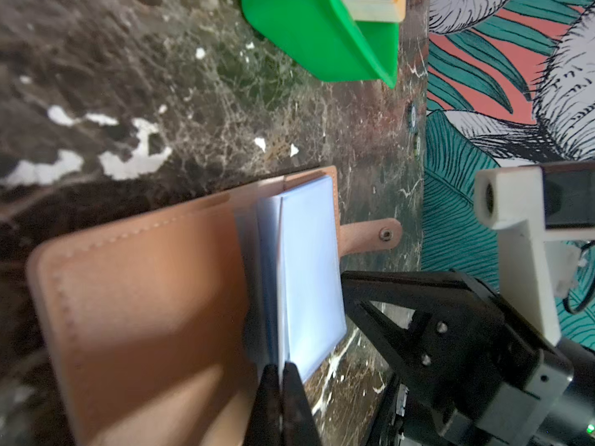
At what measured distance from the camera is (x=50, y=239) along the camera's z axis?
0.199 ft

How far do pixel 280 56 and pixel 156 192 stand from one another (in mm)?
90

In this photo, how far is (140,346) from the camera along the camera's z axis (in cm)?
6.9

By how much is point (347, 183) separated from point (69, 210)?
0.592 ft

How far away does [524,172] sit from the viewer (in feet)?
0.49

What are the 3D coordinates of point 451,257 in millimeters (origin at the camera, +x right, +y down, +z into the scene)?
(322, 68, 614)

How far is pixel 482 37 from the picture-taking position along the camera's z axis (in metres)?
0.54

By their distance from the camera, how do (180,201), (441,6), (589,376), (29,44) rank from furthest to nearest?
1. (441,6)
2. (589,376)
3. (180,201)
4. (29,44)

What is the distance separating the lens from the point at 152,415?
7.3 centimetres

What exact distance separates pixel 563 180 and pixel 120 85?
196 mm

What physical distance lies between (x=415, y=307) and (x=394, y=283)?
21mm

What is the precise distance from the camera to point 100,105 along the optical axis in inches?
2.68

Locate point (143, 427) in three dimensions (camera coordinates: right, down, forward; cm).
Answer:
(-4.0, 5.0, 7.1)

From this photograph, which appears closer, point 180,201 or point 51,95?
point 51,95

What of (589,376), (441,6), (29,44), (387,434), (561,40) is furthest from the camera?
(441,6)

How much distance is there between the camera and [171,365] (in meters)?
0.08

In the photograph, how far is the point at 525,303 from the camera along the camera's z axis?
0.17 meters

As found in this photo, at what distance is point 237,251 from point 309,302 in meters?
0.06

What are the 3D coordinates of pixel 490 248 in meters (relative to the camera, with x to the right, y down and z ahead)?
(0.376, 0.047, 0.578)

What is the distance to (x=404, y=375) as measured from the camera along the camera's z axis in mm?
174

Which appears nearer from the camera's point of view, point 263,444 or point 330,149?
point 263,444

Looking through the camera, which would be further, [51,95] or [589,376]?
[589,376]

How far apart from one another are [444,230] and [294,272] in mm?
572
